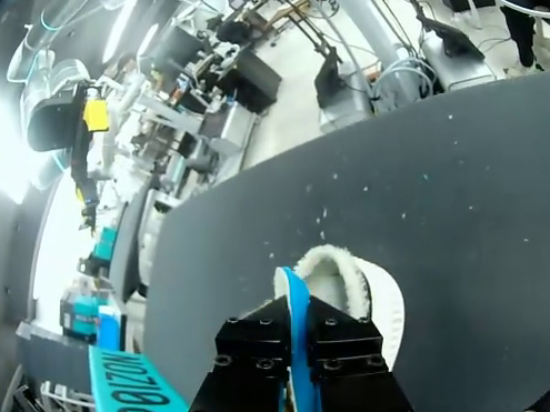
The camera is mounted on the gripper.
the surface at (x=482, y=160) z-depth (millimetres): 122
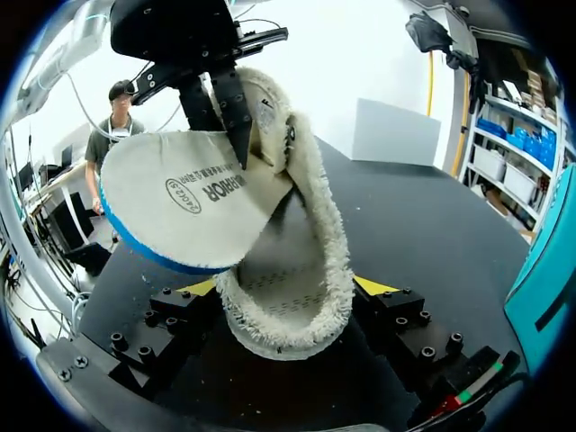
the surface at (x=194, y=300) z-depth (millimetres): 72
